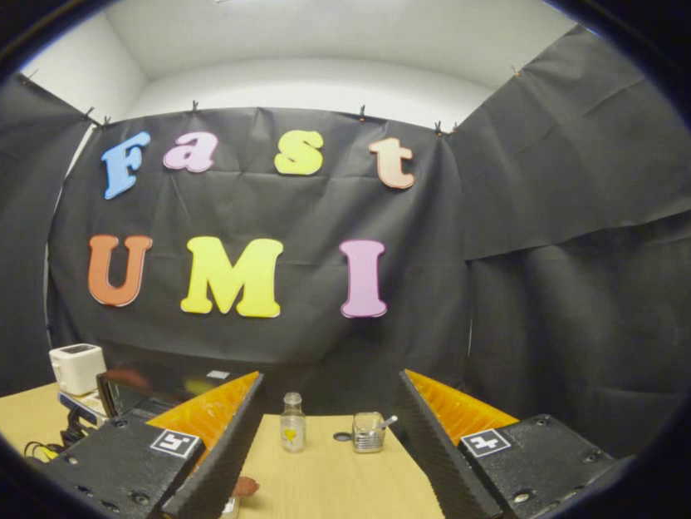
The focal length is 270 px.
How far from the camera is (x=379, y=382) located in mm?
852

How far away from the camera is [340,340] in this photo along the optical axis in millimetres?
868

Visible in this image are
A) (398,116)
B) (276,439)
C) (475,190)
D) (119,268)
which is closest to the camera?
(276,439)

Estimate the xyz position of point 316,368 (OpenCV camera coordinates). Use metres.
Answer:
(-0.093, 0.418, 0.836)

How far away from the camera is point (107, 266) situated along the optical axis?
27.80 inches

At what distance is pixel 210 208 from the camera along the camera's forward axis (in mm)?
897

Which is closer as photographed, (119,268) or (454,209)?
(119,268)

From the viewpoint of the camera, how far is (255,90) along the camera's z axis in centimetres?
109.7

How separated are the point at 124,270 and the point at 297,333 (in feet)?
2.33

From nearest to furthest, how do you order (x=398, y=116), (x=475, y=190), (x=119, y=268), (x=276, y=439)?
(x=276, y=439), (x=119, y=268), (x=475, y=190), (x=398, y=116)

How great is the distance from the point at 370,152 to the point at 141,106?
1.26m

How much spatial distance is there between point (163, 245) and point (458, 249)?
110.8 cm

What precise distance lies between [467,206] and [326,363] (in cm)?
86.3

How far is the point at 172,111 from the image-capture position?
922 millimetres

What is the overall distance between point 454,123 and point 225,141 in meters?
1.24

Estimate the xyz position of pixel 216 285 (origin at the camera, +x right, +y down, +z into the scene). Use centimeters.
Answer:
(-44.6, 10.0, 84.5)

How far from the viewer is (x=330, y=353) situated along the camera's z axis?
0.85 meters

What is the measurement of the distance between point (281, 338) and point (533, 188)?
1000mm

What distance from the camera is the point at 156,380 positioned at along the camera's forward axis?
0.69 m

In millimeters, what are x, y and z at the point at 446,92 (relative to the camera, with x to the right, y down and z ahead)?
(807, -1469, 1578)

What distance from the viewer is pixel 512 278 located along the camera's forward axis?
28.70 inches

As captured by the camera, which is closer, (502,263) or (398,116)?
(502,263)
